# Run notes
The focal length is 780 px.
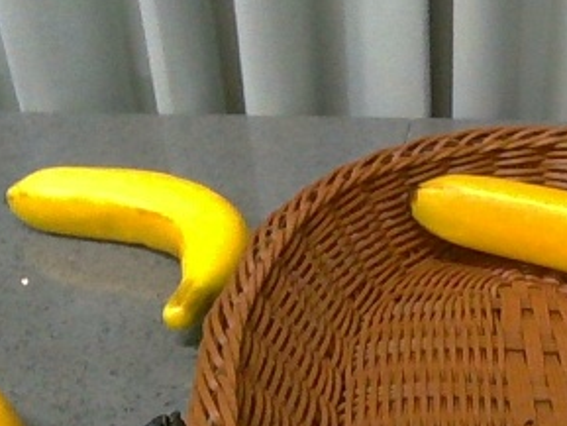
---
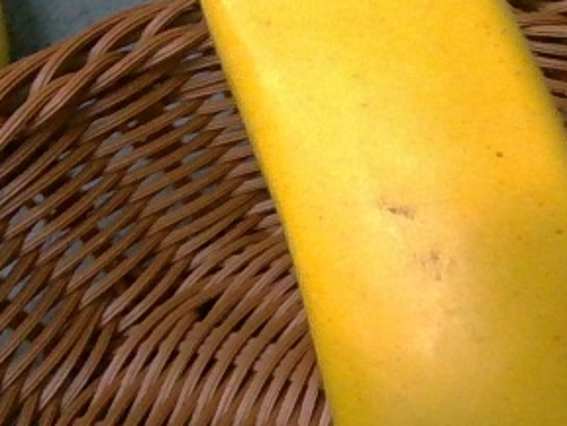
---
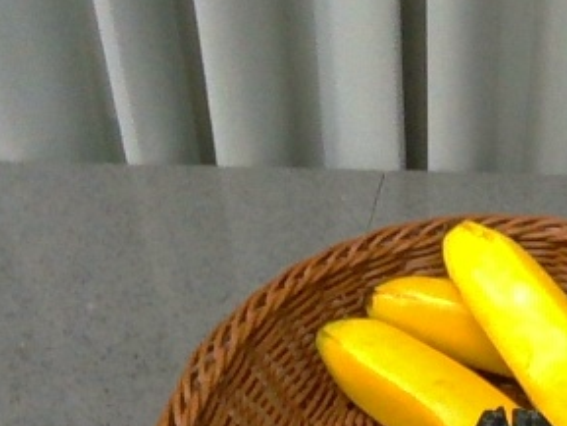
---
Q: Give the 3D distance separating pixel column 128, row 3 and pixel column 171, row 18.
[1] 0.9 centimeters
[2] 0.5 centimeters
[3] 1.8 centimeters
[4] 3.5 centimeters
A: 4
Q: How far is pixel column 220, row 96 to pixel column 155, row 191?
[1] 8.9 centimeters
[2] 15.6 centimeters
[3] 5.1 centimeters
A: 1
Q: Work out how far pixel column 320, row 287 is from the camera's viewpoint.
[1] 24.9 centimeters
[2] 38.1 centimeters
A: 2
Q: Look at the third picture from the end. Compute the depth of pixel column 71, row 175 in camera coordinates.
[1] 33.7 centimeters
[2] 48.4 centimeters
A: 2
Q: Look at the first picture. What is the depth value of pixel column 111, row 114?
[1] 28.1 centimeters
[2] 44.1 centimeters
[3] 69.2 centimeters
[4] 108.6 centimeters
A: 3
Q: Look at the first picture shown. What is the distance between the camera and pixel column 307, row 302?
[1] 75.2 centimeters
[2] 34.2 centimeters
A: 2
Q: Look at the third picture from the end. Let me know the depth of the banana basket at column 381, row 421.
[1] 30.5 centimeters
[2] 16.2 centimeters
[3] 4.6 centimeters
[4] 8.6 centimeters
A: 1
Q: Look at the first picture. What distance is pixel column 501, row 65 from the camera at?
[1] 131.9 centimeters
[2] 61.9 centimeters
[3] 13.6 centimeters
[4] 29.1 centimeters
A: 2
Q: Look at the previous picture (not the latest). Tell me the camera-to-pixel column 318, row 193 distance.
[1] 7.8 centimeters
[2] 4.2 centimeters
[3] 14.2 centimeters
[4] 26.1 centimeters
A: 1
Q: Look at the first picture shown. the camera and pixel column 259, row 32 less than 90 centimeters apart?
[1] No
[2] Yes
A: 2
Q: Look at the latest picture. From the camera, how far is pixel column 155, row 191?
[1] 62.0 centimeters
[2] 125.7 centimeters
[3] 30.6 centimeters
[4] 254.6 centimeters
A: 1
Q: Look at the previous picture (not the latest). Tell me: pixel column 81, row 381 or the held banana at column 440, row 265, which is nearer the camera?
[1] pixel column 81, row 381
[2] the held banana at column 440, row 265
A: 2
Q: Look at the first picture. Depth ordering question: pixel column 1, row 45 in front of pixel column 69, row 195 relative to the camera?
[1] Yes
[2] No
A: 2
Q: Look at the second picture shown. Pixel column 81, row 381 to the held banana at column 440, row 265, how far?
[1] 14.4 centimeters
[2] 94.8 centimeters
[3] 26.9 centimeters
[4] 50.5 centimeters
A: 1
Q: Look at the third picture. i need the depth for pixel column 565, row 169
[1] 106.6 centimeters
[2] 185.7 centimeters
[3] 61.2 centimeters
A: 3
